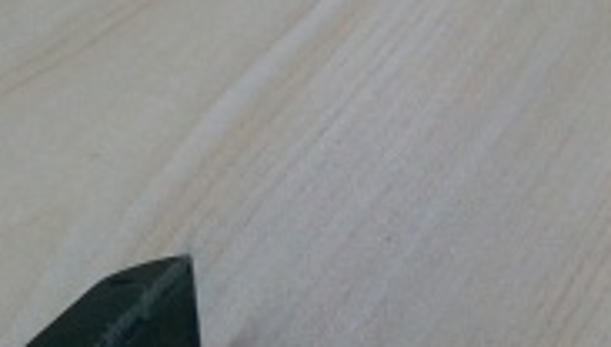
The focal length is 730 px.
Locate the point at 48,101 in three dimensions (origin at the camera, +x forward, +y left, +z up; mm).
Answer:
(140, 45, 12)

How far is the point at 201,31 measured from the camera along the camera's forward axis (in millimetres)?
145

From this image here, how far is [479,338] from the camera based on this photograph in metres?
0.103

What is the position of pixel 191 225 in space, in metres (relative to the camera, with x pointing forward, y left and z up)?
(0.121, 0.018, -0.009)

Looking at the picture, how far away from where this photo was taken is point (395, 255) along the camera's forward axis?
0.113 meters

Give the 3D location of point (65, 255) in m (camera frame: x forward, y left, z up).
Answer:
(0.121, 0.037, -0.013)

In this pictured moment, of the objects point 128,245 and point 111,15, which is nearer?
point 128,245

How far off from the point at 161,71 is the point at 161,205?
0.029 meters

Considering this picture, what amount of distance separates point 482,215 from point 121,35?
0.077m

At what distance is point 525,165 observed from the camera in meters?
0.119

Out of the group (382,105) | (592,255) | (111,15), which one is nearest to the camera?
(592,255)

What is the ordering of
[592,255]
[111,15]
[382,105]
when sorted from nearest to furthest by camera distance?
[592,255] < [382,105] < [111,15]

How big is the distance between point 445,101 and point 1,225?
0.077m

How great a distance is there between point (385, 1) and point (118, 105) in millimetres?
54

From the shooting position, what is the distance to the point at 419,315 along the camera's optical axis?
0.106m

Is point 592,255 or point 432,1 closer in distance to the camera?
point 592,255

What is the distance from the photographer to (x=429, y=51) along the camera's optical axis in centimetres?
13.6

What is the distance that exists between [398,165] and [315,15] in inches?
1.53

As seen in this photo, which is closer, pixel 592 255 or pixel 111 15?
pixel 592 255

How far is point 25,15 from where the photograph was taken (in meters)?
0.153

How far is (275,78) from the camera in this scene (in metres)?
0.137

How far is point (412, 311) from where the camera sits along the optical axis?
107 millimetres
